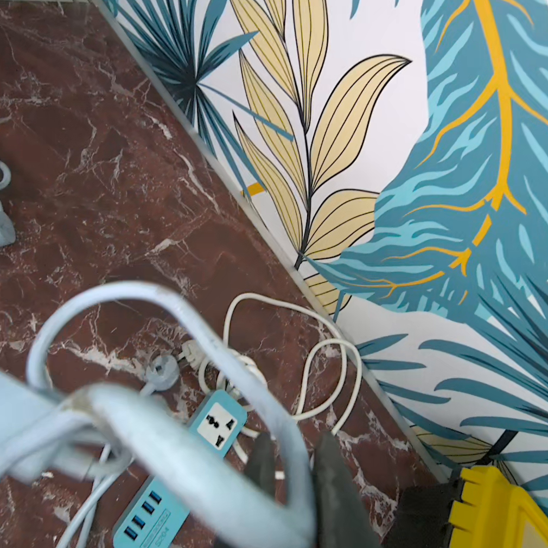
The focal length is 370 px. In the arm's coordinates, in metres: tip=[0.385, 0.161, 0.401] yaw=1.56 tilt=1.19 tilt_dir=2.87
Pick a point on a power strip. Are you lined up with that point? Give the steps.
Power strip: at (154, 517)
Going straight down, the gripper lands at: (286, 449)
Error right in the picture ≈ 0.064 m (measured in the arm's xy plane; from this camera angle, the point appears left of the landing spot)
Error up in the picture ≈ -0.005 m
Picture right, in the arm's axes = (cos(yaw), sin(yaw)) = (cos(1.56), sin(1.56)) = (0.011, 1.000)
Picture up, in the arm's axes = (-sin(yaw), cos(yaw)) = (-1.000, 0.011)
Move = error right · picture right + error up · picture up = 0.064 · (0.011, 1.000) + (-0.005) · (-1.000, 0.011) = (0.006, 0.064) m
New position = tip + move = (0.385, 0.161) + (0.006, 0.064) = (0.391, 0.225) m
Length of the move = √(0.006² + 0.064²) = 0.064 m
Lined up (within 0.02 m)? 0.064 ≥ 0.02, so no
